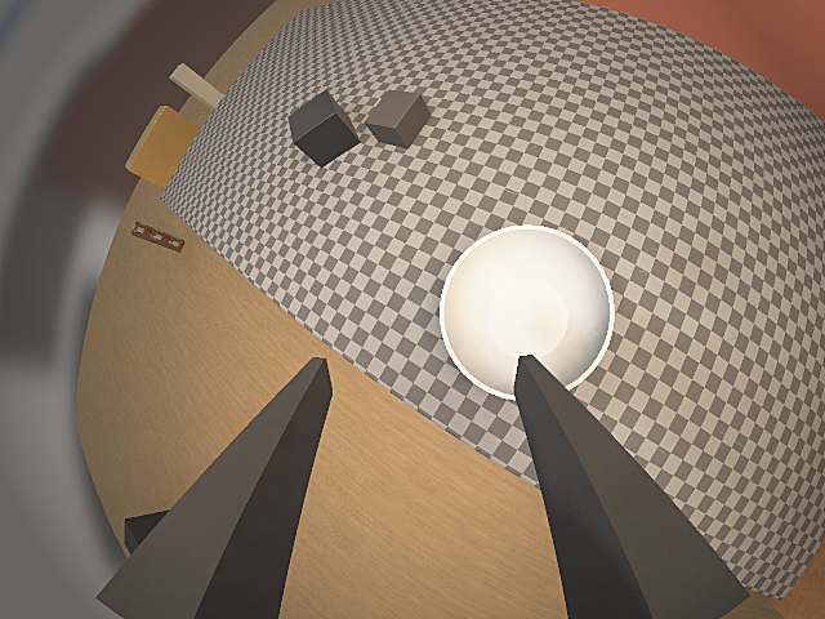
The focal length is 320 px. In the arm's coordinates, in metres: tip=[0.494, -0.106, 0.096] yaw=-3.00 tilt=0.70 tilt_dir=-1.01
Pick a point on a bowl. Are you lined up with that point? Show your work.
Bowl: at (526, 307)
Spot straight below the gripper: (480, 372)
Gap right in the image ≈ 0.033 m
Gap up in the image ≈ 0.047 m
Image right, in the arm's axes = (cos(yaw), sin(yaw)) = (cos(-3.00), sin(-3.00)) = (-0.990, -0.141)
Image up, in the arm's axes = (-sin(yaw), cos(yaw)) = (0.141, -0.990)
Move = gap right × image right + gap up × image up = 0.033 × (-0.990, -0.141) + 0.047 × (0.141, -0.990) = (-0.026, -0.051) m
New position = tip + move = (0.494, -0.106) + (-0.026, -0.051) = (0.468, -0.157) m
Distance to move = √((-0.026)² + (-0.051)²) = 0.057 m
Lined up (within 0.02 m)? 0.057 ≥ 0.02, so no
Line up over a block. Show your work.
Block: at (398, 117)
Spot straight below the gripper: (480, 372)
Gap right in the image ≈ -0.055 m
Gap up in the image ≈ 0.228 m
Image right, in the arm's axes = (cos(yaw), sin(yaw)) = (cos(-3.00), sin(-3.00)) = (-0.990, -0.141)
Image up, in the arm's axes = (-sin(yaw), cos(yaw)) = (0.141, -0.990)
Move = gap right × image right + gap up × image up = -0.055 × (-0.990, -0.141) + 0.228 × (0.141, -0.990) = (0.087, -0.218) m
New position = tip + move = (0.494, -0.106) + (0.087, -0.218) = (0.581, -0.324) m
Distance to move = √(0.087² + (-0.218)²) = 0.235 m
Lined up before the move (within 0.02 m)? 0.235 ≥ 0.02, so no
